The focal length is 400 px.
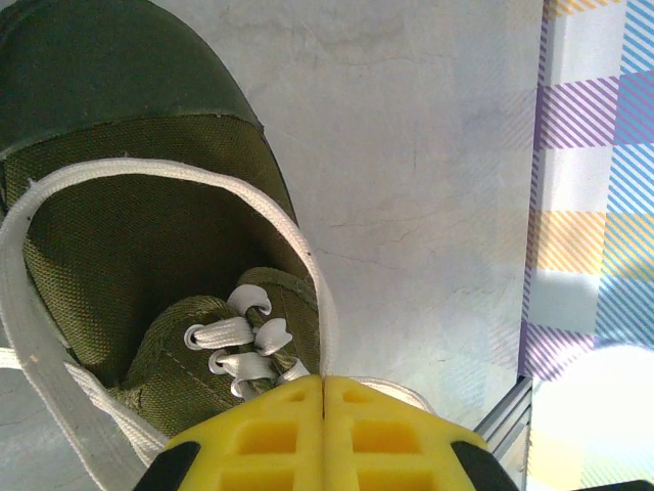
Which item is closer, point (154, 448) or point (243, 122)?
point (154, 448)

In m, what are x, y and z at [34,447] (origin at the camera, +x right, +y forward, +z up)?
(-0.104, 0.144, -0.073)

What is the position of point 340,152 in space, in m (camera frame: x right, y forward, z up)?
(0.012, 0.247, 0.058)

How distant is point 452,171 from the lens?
357 millimetres

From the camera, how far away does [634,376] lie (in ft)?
1.777

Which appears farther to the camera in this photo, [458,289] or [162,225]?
[458,289]

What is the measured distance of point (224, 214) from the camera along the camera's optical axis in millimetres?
145

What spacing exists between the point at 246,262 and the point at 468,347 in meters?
0.346

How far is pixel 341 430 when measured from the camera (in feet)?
0.221

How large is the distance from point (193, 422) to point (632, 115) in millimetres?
623

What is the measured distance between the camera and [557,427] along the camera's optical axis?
0.615 meters

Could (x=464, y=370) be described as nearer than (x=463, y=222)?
No

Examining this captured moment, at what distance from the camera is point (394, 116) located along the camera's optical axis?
28.5 cm

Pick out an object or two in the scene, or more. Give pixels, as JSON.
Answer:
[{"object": "lace", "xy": [307, 257]}]

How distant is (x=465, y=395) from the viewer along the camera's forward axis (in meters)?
0.434

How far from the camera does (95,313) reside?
0.377 ft

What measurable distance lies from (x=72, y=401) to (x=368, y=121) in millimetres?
221

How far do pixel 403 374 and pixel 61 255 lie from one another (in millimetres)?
282
